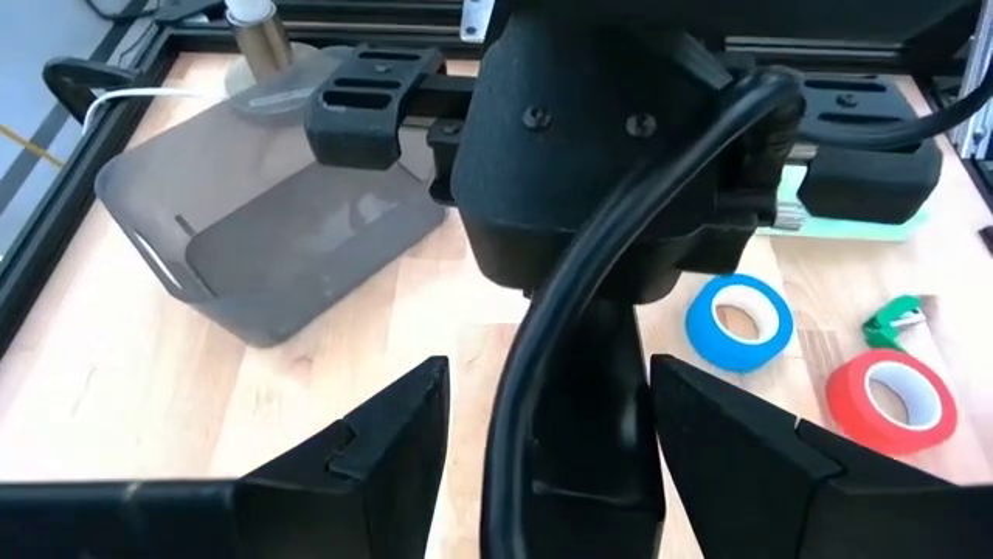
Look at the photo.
[request] Looking from the camera, on which side of the blue tape roll @ (739, 354) would you fail to find the red tape roll @ (894, 437), left or right?
[reply] left
[request] With x increasing to the right across the image, is the x-coordinate of the blue tape roll @ (739, 354) greater than that of the red tape roll @ (894, 437)?
[reply] no
